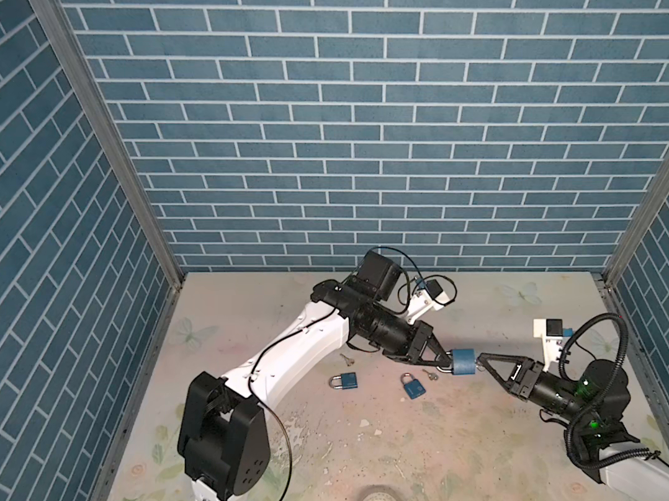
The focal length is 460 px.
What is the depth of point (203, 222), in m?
1.142
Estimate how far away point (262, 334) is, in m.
1.118
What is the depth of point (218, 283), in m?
1.237
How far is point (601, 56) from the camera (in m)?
0.848
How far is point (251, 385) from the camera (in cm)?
51.6
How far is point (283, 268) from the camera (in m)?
1.262
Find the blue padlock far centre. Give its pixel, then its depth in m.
(414, 389), 1.001 m
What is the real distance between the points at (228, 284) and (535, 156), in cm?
82.7
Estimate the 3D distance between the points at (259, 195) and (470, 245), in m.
0.545
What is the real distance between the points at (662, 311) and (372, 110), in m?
0.800
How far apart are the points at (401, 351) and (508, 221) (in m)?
0.580
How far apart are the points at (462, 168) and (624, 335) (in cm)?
56.1
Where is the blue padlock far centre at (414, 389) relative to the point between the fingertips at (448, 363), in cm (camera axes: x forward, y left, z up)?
21.6, 4.0, -7.8
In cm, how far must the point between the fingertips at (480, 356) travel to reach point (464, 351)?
2.9
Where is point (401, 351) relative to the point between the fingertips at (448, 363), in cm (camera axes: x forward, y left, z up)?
-5.7, 8.4, 2.5
